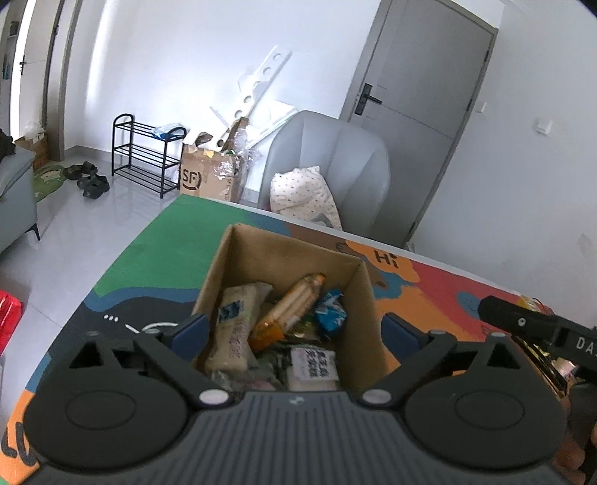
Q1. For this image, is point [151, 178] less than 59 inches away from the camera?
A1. nope

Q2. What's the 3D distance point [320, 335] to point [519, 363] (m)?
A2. They're about 0.241 meters apart.

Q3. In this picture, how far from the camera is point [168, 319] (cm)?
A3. Approximately 28.8 centimeters.

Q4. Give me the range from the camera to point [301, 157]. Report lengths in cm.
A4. I'd say 102.8 centimeters.

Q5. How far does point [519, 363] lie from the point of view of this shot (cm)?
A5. Its depth is about 6.2 centimeters.

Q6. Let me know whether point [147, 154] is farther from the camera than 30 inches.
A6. yep

